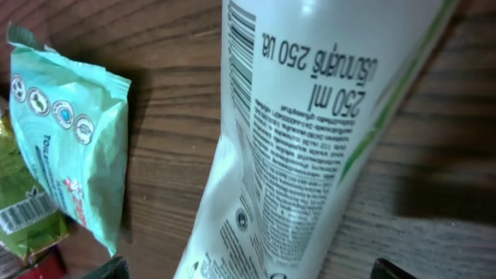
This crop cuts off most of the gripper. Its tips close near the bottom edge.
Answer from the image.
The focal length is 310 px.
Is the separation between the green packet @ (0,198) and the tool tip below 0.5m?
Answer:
yes
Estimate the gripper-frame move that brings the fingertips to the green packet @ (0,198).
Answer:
It's 182mm left, 44mm down and 116mm forward.
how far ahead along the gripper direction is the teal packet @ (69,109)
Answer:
About 71mm, forward only.
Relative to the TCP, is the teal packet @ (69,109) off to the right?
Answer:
no
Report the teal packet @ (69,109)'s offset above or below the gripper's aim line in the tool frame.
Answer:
Shift 34mm up.
